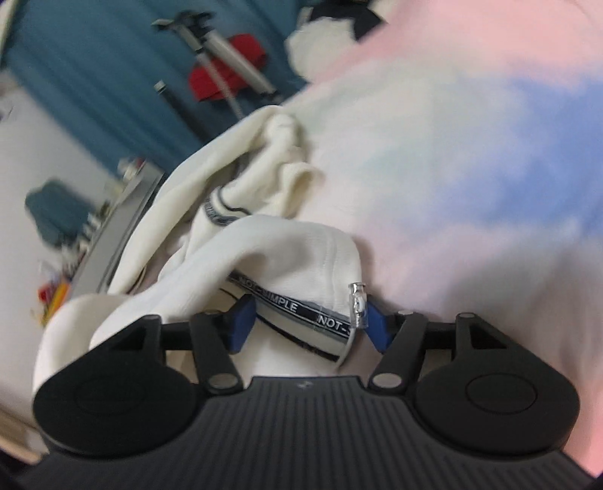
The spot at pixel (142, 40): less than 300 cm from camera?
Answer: Yes.
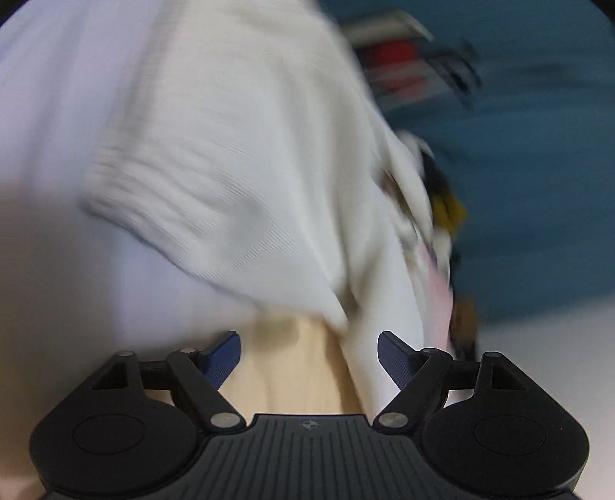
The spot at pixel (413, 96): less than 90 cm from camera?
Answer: No.
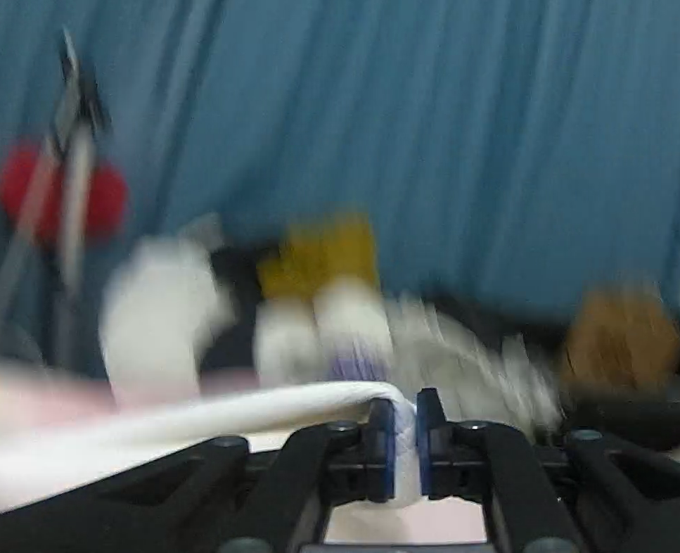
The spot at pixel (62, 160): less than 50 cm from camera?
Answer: No.
